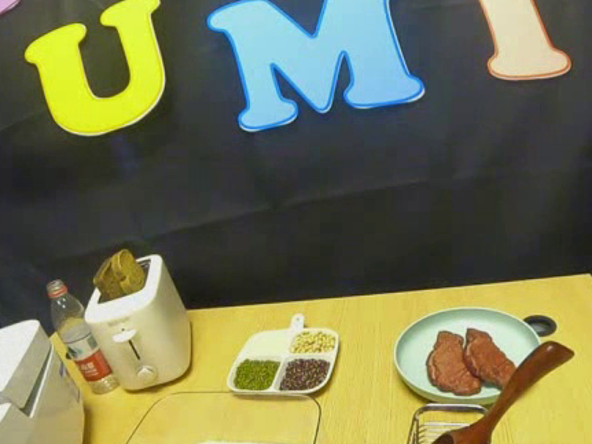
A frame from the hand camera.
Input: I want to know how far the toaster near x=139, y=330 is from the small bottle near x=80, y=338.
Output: approx. 4.5 in
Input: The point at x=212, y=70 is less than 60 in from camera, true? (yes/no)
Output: yes
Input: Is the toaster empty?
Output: No, there is bread protruding from the top of the toaster.
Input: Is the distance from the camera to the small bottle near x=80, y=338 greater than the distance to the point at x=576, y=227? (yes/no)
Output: no
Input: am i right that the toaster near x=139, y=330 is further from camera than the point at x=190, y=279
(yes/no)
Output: no
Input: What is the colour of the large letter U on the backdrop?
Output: Bright yellow.
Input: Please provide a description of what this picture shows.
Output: The picture shows a light wooden table holding a white toaster with bread, a bottle, a divided dish of beans, a round pan with two pieces of meat, a wooden utensil and other kitchen items, in front of a black backdrop with colourful letters.
